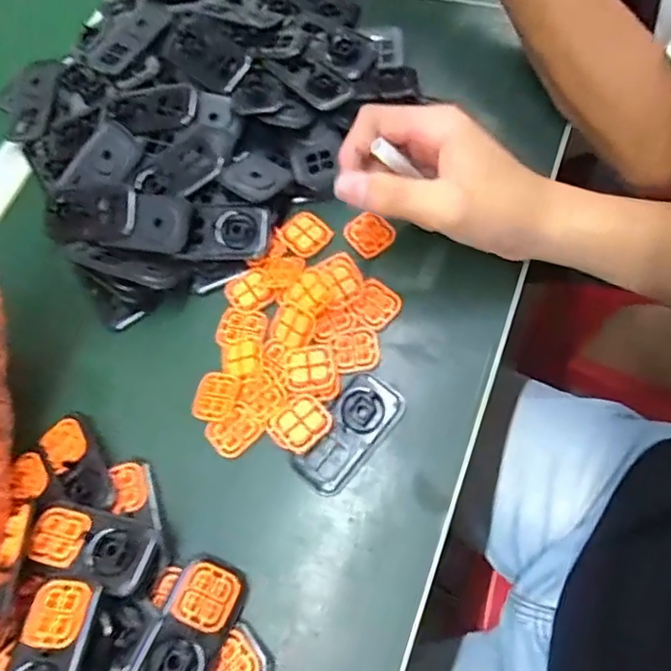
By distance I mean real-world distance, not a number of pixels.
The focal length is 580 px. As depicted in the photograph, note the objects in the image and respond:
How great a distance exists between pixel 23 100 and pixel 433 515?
0.455 meters

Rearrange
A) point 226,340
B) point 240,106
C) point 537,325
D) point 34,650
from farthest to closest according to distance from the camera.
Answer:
point 537,325 > point 240,106 > point 226,340 > point 34,650

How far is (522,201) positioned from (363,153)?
9.6cm

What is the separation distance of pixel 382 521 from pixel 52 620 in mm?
182

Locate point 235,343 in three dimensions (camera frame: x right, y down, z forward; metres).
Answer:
(-0.067, 0.005, 0.390)

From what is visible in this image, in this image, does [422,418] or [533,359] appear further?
[533,359]

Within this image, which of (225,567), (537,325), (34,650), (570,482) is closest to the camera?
(34,650)

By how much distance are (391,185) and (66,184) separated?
0.822 ft

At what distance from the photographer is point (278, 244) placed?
415mm

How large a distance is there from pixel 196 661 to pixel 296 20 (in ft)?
1.519

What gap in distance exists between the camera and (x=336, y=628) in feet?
1.073

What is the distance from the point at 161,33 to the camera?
46.1 centimetres

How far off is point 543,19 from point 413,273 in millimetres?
189

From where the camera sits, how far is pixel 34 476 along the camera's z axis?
1.189 feet

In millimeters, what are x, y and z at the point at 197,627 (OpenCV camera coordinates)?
(-75, 158, 316)

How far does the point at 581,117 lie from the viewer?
407 millimetres

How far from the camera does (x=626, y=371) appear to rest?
1.001 metres

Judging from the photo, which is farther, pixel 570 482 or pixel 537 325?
pixel 537 325

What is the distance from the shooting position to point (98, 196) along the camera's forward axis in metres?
0.420

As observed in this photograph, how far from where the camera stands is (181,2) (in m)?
0.497

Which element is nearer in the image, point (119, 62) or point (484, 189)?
point (484, 189)

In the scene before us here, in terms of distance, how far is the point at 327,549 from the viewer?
1.115 ft

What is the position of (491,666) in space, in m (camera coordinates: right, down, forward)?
(0.125, 0.264, 0.465)
